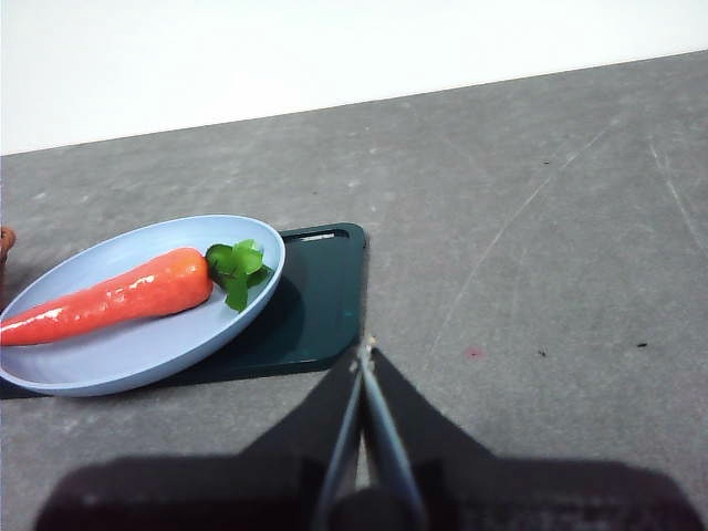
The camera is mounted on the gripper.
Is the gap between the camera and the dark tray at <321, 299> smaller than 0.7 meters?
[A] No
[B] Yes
B
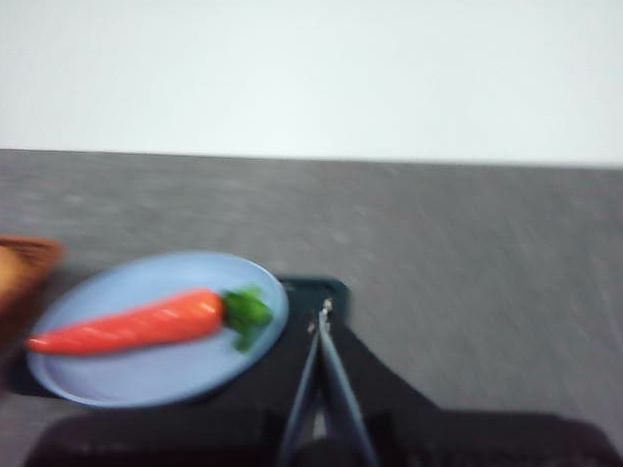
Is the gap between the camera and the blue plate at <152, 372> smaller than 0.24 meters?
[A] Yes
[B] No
B
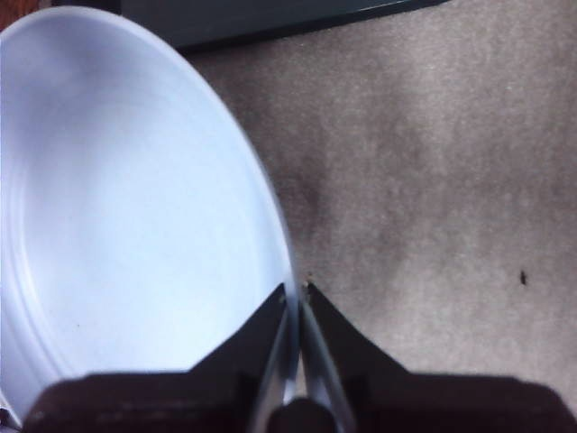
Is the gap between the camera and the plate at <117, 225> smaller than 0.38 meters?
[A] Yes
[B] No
A
